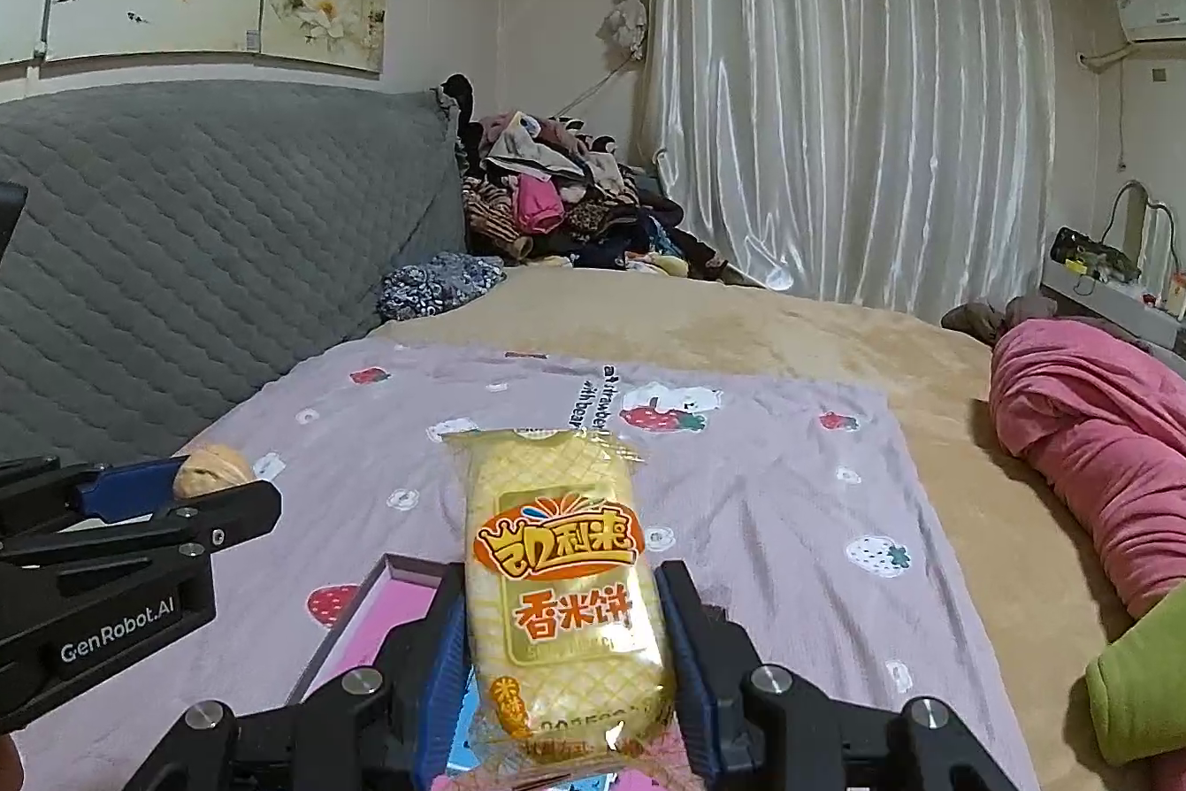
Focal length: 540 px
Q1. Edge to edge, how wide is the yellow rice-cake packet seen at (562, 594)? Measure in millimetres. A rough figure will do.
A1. ~37 mm

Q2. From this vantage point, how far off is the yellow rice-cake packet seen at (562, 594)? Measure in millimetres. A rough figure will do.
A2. ~101 mm

